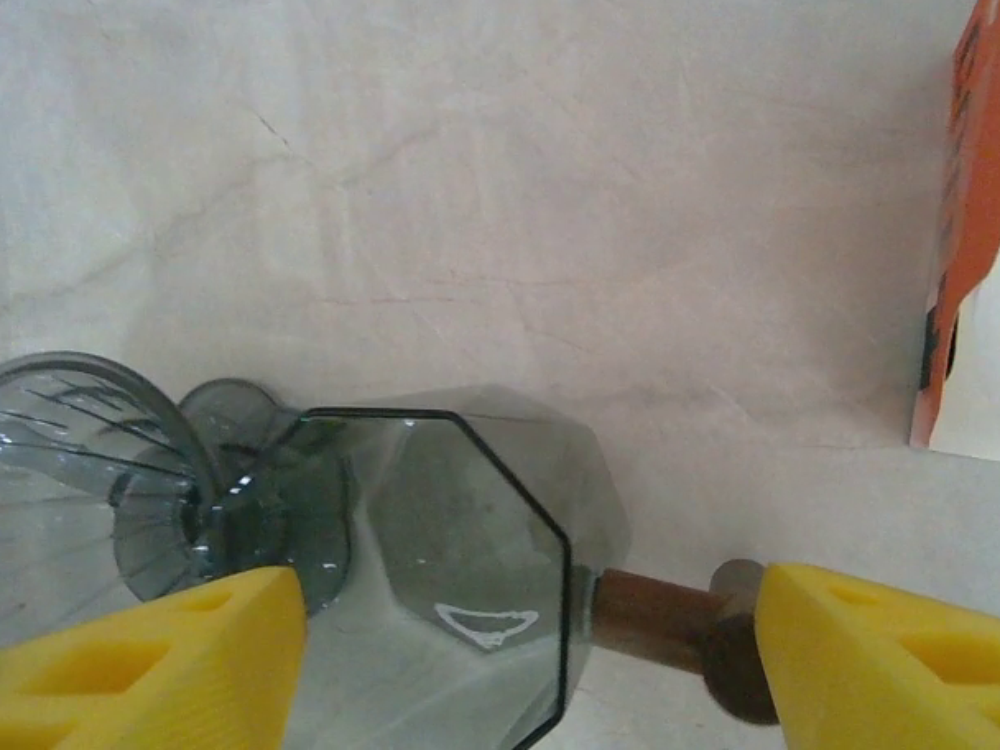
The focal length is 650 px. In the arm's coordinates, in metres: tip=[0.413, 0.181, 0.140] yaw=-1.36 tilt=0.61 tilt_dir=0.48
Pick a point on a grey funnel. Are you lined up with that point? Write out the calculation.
Grey funnel: pixel (73, 454)
Spot straight below the gripper: (559, 559)
Gap right in the picture ≈ -0.151 m
Gap up in the picture ≈ 0.020 m
Picture right, in the arm's axes = (cos(yaw), sin(yaw)) = (cos(-1.36), sin(-1.36)) = (0.209, -0.978)
Picture up, in the arm's axes = (-sin(yaw), cos(yaw)) = (0.978, 0.209)
Move = gap right × picture right + gap up × picture up = -0.151 × (0.209, -0.978) + 0.020 × (0.978, 0.209) = (-0.012, 0.152) m
New position = tip + move = (0.413, 0.181) + (-0.012, 0.152) = (0.401, 0.333) m
Distance to move = √((-0.012)² + 0.152²) = 0.152 m
Lined up (within 0.02 m)? 0.152 ≥ 0.02, so no
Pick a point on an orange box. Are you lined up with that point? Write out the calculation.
Orange box: pixel (986, 175)
Spot straight below the gripper: (559, 559)
Gap right in the picture ≈ 0.087 m
Gap up in the picture ≈ 0.074 m
Picture right, in the arm's axes = (cos(yaw), sin(yaw)) = (cos(-1.36), sin(-1.36)) = (0.209, -0.978)
Picture up, in the arm's axes = (-sin(yaw), cos(yaw)) = (0.978, 0.209)
Move = gap right × picture right + gap up × picture up = 0.087 × (0.209, -0.978) + 0.074 × (0.978, 0.209) = (0.091, -0.070) m
New position = tip + move = (0.413, 0.181) + (0.091, -0.070) = (0.504, 0.111) m
Distance to move = √(0.091² + (-0.070)²) = 0.115 m
Lined up (within 0.02 m)? 0.115 ≥ 0.02, so no
